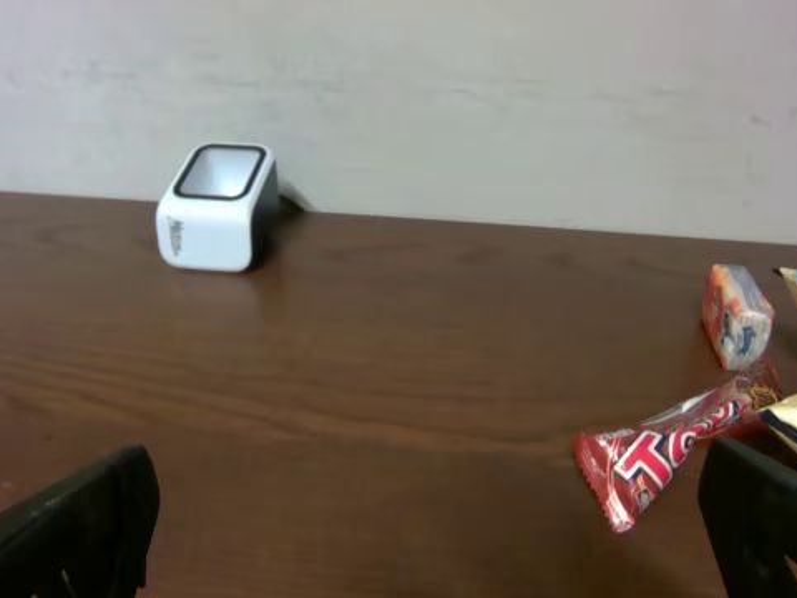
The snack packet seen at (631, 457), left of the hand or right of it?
right

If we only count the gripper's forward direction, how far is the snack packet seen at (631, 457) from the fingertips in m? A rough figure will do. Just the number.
0.17

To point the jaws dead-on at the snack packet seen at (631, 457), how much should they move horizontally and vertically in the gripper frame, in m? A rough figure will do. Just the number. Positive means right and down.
(0.12, 0.14)

